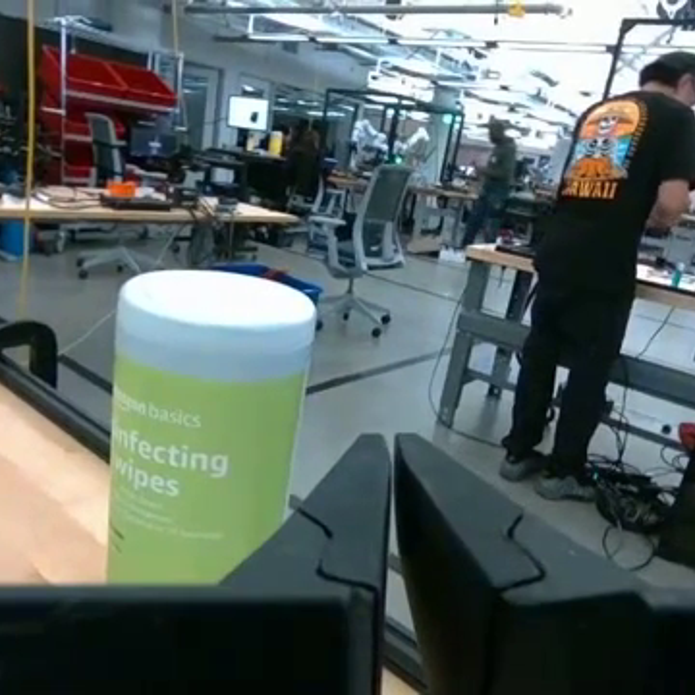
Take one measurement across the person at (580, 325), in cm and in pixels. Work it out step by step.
Actual size ≈ 152.4 cm
Endpoints: (531, 475), (672, 52)
Size in the image = √((672 - 531)² + (475 - 52)²) = 446 px
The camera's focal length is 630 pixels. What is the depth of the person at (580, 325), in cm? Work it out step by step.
Depth = focal length × actual size / size in the image = 630 × 152.4 / 446 = 215.3 cm
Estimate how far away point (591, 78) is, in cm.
473.3
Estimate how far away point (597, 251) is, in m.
1.976
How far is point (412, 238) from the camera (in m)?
5.932
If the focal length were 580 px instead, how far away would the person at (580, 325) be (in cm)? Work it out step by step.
Depth = focal length × actual size / size in the image = 580 × 152.4 / 446 = 198.2 cm
